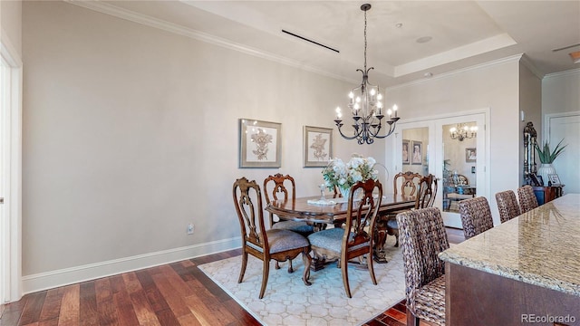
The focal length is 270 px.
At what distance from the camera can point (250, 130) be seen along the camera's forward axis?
3973mm

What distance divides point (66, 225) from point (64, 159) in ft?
2.15

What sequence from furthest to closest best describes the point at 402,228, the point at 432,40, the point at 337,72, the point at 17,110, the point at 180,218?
the point at 337,72
the point at 432,40
the point at 180,218
the point at 17,110
the point at 402,228

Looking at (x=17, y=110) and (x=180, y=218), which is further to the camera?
(x=180, y=218)

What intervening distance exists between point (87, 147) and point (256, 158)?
201 cm

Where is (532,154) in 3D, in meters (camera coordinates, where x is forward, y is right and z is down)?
(4.60, 4.08, -0.15)

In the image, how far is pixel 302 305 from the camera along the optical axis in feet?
7.41

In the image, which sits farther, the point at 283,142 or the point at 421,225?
the point at 283,142

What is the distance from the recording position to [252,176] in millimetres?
3994

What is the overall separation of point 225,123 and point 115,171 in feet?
4.69

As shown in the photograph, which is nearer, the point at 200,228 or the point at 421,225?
the point at 421,225

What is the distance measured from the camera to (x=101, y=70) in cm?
288

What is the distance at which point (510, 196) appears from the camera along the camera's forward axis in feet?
7.54

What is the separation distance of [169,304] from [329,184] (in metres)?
1.88

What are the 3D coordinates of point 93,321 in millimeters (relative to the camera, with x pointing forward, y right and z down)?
(2064, -1483, 1202)

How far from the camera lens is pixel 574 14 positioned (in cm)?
294

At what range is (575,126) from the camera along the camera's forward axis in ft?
15.6

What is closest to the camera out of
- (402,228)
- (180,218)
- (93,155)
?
(402,228)

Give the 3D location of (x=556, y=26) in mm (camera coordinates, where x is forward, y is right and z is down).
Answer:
(3238, 3164, -1617)

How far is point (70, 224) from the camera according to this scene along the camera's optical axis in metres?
2.73

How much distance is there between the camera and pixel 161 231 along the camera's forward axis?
3.25 meters

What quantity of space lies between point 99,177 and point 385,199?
10.7ft

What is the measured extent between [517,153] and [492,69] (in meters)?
1.41
